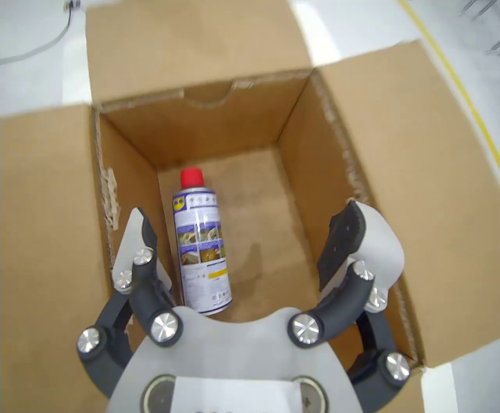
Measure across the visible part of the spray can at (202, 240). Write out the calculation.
Physical size ≈ 5.8 cm
Opposite edges: (177, 245), (222, 238)
Apparent size = √((222 - 177)² + (245 - 238)²) = 46 px
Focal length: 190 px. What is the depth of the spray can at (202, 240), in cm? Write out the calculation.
Distance = focal length × physical size / apparent size = 190 × 5.8 / 46 = 24.0 cm
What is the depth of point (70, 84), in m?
0.34
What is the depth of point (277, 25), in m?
0.19
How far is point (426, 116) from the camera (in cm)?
16.8
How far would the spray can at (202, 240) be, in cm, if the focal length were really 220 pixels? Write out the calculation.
Distance = focal length × physical size / apparent size = 220 × 5.8 / 46 = 27.7 cm
